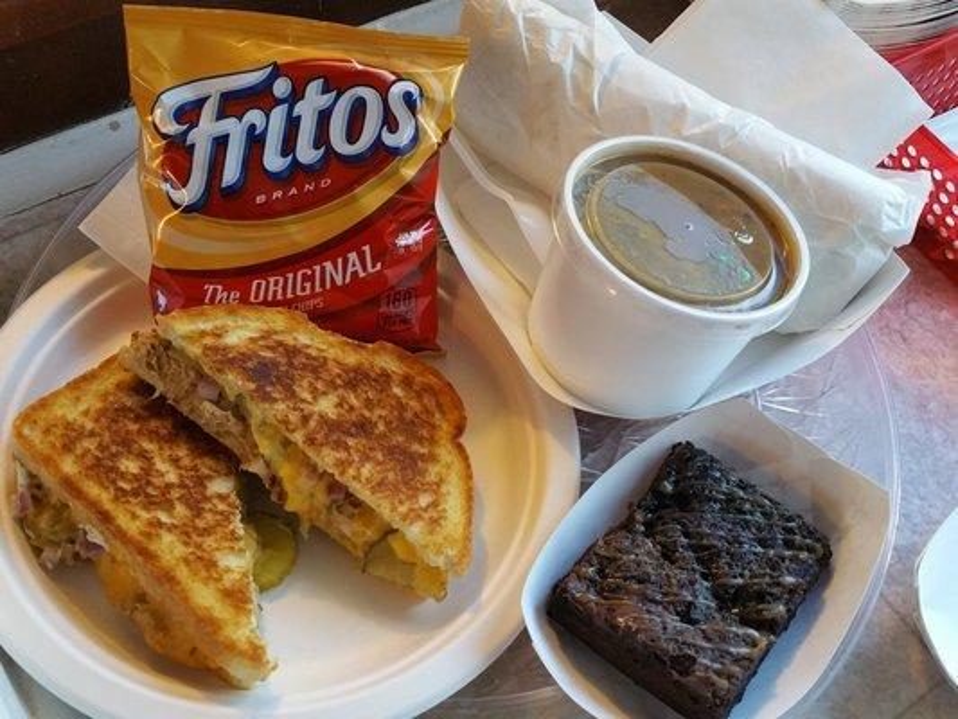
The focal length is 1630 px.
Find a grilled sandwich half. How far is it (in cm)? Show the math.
Position in the image: (326, 432)
Edge pixels: (160, 317), (470, 536)
Span in the image = sqrt((470 - 160)^2 + (536 - 317)^2) = 380 px
Physical span ≈ 14.8 cm
Depth = focal length * physical span / span in the image = 1630 * 14.8 / 380 = 63.5 cm
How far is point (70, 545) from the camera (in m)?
0.61
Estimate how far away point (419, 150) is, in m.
0.67
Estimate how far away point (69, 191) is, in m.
0.75
